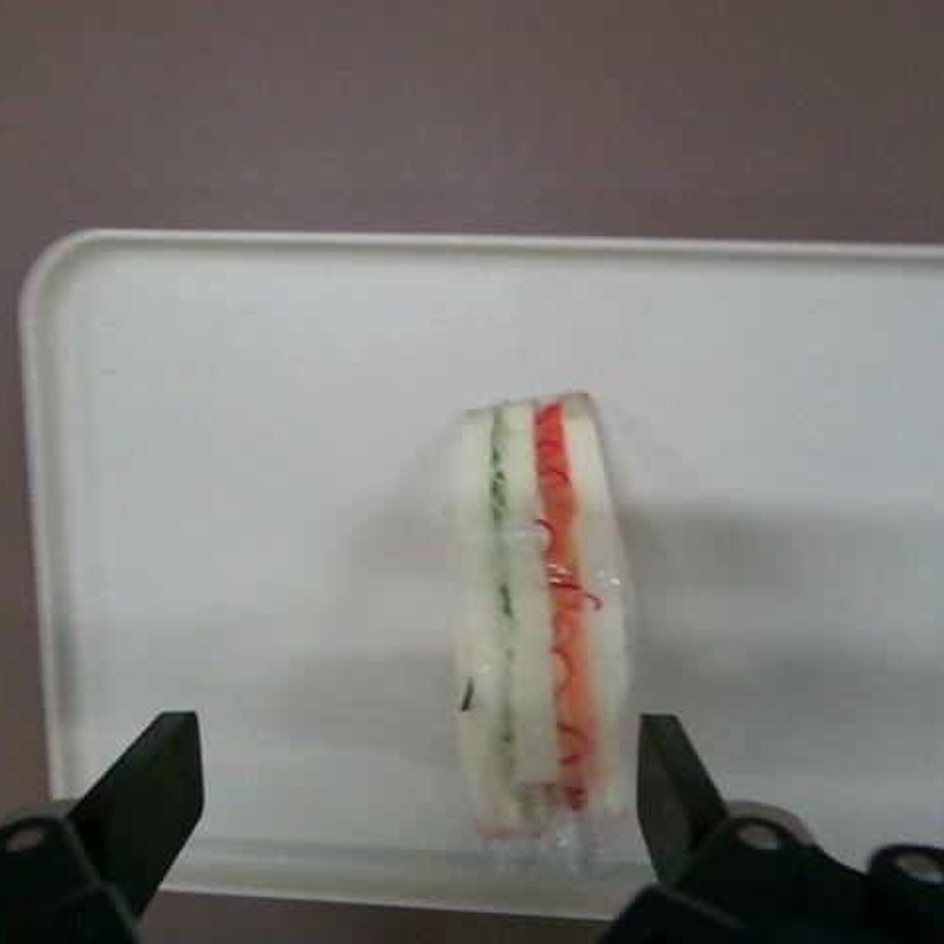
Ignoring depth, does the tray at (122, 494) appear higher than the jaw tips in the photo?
Yep.

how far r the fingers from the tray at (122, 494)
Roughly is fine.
Distance is 0.19 metres.

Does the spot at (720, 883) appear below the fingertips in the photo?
Yep.

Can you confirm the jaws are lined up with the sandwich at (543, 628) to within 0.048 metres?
Yep.

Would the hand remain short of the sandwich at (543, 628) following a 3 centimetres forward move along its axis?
Yep.

